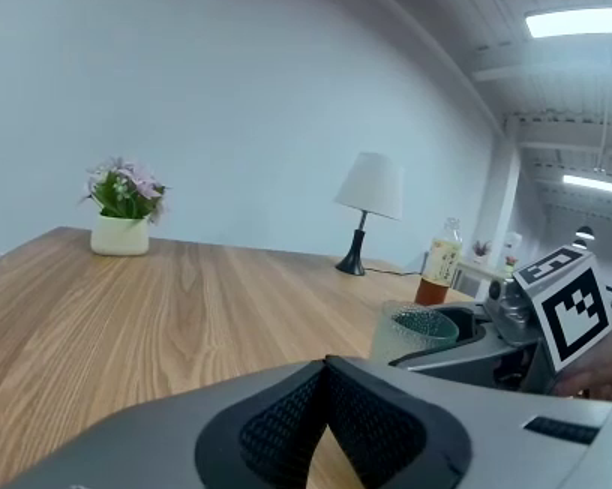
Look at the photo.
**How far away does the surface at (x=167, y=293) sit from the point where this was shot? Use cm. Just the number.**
33.1

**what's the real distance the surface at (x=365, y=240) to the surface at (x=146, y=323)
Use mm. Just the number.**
1569

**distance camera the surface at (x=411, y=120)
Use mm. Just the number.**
1548

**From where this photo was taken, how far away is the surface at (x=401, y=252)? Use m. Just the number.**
1.906

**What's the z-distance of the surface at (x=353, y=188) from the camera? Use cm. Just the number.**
59.6

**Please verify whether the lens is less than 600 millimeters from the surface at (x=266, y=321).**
Yes.

